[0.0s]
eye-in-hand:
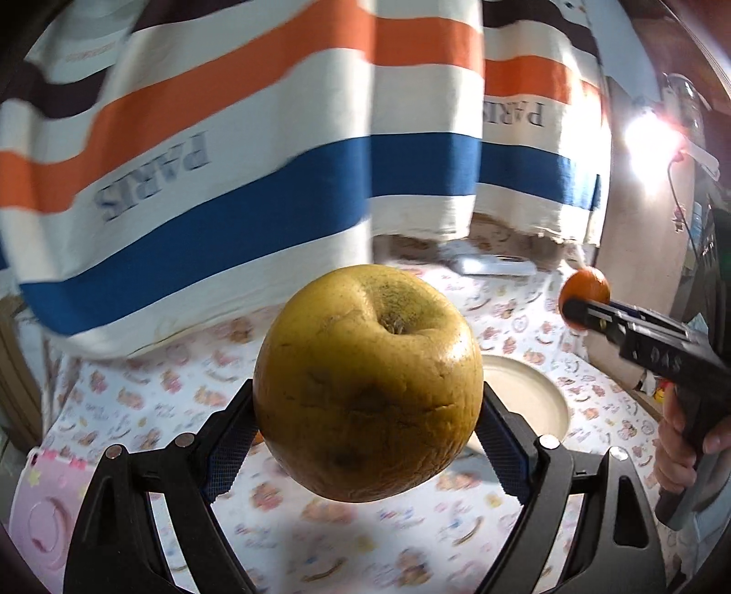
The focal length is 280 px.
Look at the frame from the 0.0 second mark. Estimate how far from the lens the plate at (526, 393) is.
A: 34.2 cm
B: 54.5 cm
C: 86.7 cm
A

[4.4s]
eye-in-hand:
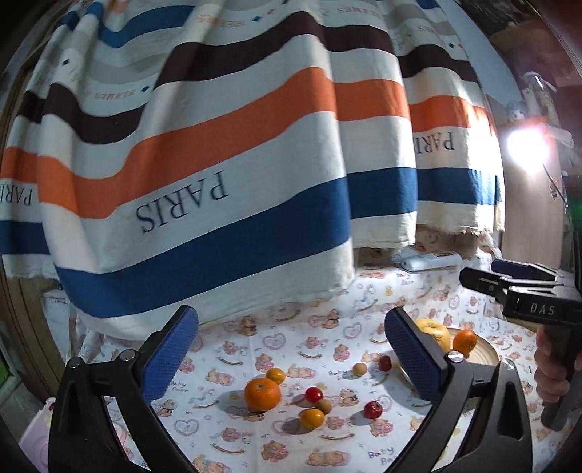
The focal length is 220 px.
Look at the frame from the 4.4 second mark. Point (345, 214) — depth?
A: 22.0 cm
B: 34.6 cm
A

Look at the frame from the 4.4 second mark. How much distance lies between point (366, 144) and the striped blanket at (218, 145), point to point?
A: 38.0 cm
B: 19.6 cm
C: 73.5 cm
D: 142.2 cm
B

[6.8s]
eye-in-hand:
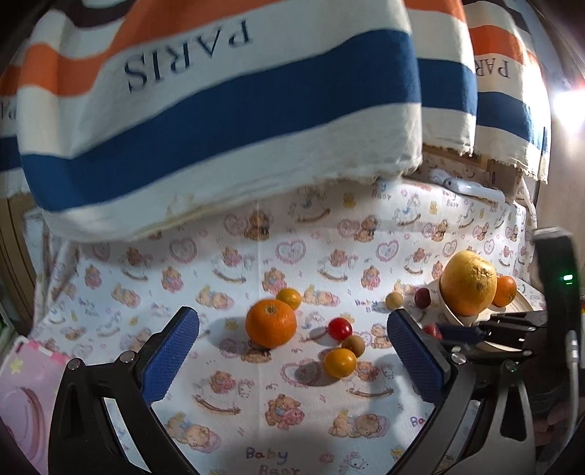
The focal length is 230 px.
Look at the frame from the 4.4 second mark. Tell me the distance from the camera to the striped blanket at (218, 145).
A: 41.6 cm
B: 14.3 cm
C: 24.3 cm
C

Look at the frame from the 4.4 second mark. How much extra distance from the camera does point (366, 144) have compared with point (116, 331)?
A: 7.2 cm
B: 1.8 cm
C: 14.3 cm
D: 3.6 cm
A

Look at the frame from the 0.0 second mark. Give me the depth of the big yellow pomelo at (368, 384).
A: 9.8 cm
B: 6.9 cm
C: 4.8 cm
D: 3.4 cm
B

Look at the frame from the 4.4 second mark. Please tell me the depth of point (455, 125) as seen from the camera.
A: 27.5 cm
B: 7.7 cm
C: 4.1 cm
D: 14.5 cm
A

